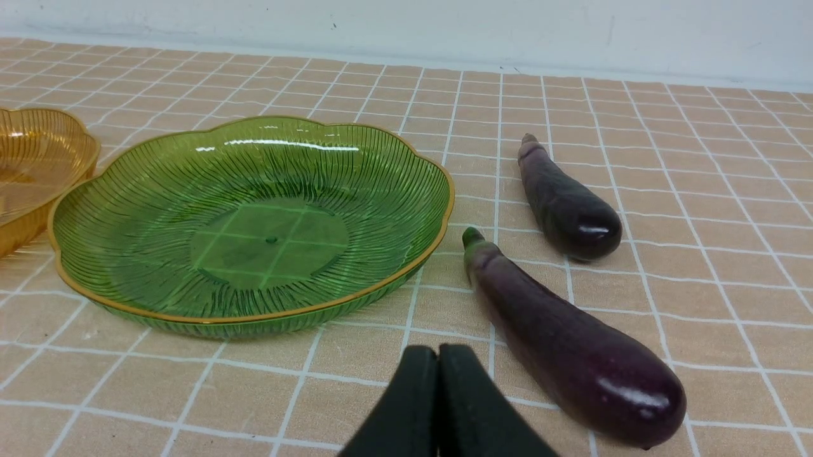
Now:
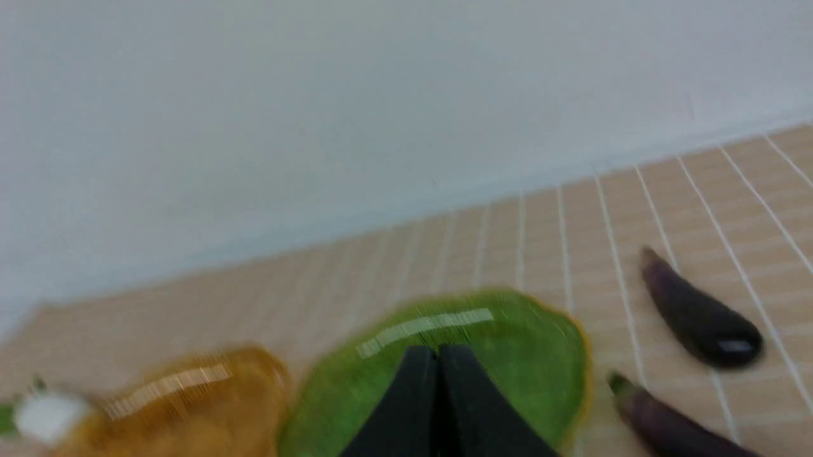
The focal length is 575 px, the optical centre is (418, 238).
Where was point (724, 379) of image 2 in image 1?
[575, 269]
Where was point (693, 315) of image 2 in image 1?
[564, 195]
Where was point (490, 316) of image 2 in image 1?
[357, 149]
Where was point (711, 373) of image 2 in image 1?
[564, 261]
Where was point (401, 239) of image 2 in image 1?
[279, 72]
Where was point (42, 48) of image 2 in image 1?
out of view
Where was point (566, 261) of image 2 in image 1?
[449, 135]
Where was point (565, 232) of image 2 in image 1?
[456, 112]
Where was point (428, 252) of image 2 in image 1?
[306, 91]
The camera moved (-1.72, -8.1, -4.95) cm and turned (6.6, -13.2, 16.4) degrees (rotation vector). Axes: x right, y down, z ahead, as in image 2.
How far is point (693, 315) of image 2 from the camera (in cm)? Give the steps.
In image 1: (564, 195)
Lens distortion: small
Corrected for the turn = (564, 195) rotated by (-6.6, 13.2, -16.4) degrees = (703, 197)
Shift in y = 197 - 315 = -118 px
Pixels from centre = 197 - 238 = -41 px
Depth = (focal length × move down - pixels from centre × move ahead) / shift = (575 × (-8.1) - (-41) × (-4.95)) / (-118) = (-4657.5 - 202.95) / (-118) = -4860.45 / (-118) = 41.2 cm
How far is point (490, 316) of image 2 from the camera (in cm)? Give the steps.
In image 1: (357, 149)
Lens distortion: small
Corrected for the turn = (357, 149) rotated by (-6.6, 13.2, -16.4) degrees = (475, 217)
Shift in y = 217 - 316 = -99 px
Pixels from centre = 217 - 238 = -21 px
Depth = (focal length × move down - pixels from centre × move ahead) / shift = (575 × (-8.1) - (-21) × (-4.95)) / (-99) = (-4657.5 - 103.95) / (-99) = -4761.45 / (-99) = 48.1 cm
